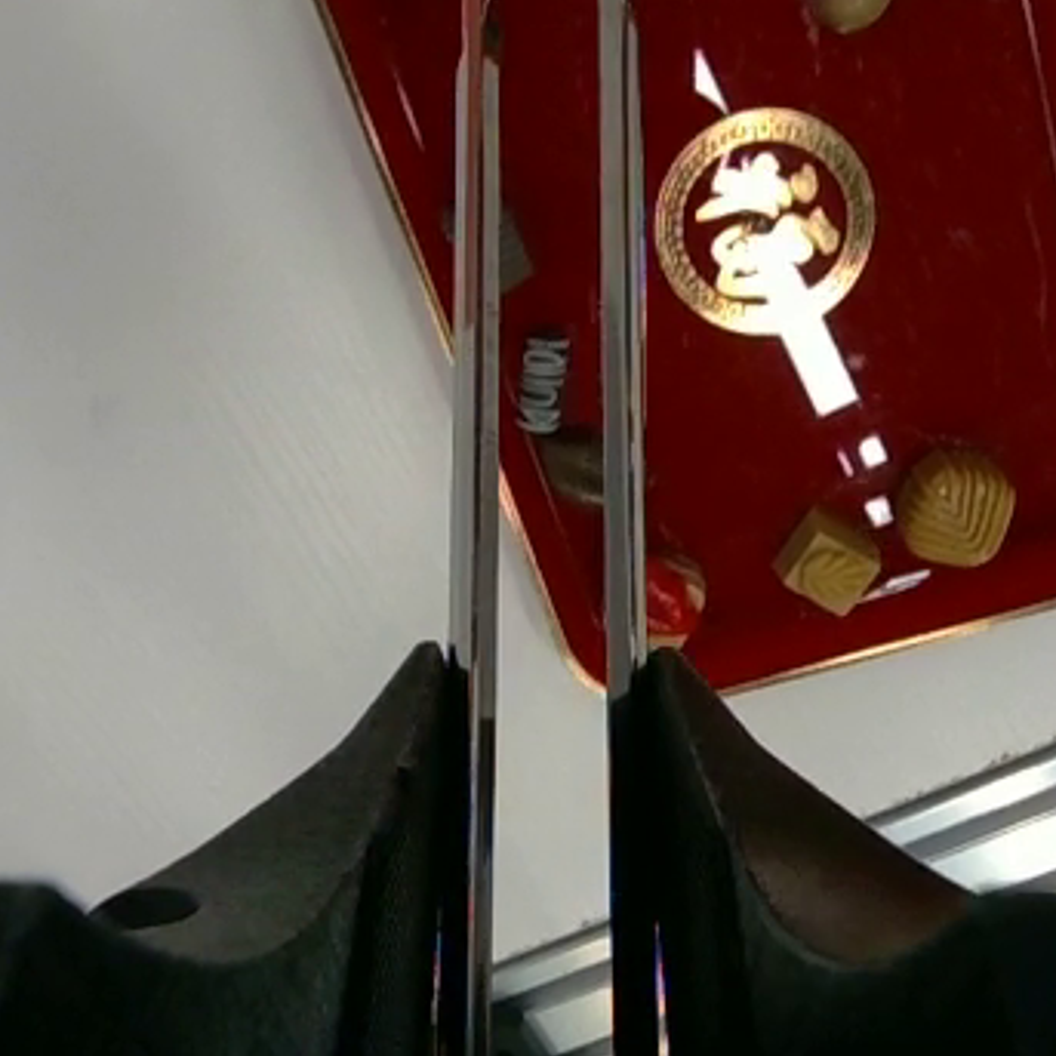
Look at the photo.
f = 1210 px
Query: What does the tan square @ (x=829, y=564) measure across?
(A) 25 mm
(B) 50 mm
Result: (A) 25 mm
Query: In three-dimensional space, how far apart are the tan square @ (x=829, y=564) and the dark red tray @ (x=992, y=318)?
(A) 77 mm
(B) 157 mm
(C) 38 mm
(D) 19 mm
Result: (A) 77 mm
